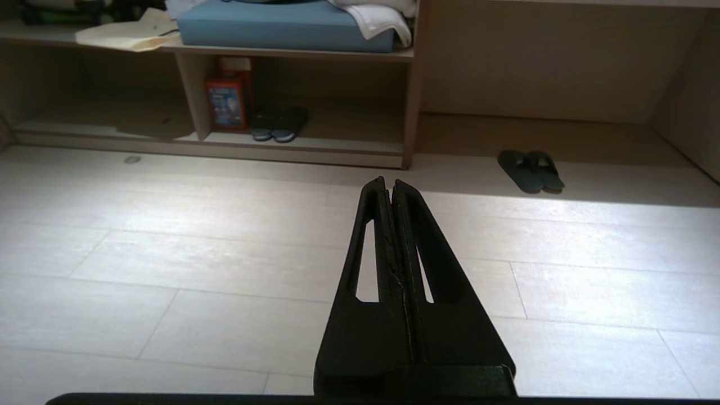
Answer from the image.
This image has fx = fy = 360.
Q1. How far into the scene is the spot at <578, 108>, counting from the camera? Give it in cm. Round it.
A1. about 172cm

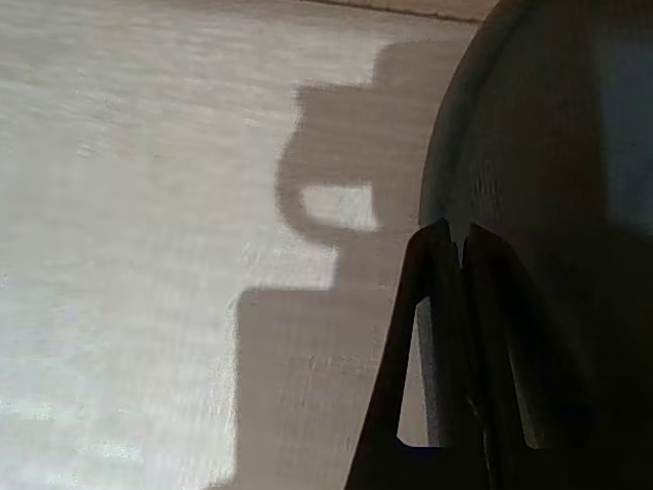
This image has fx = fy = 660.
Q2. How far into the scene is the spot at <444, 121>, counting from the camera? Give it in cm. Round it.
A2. about 15cm

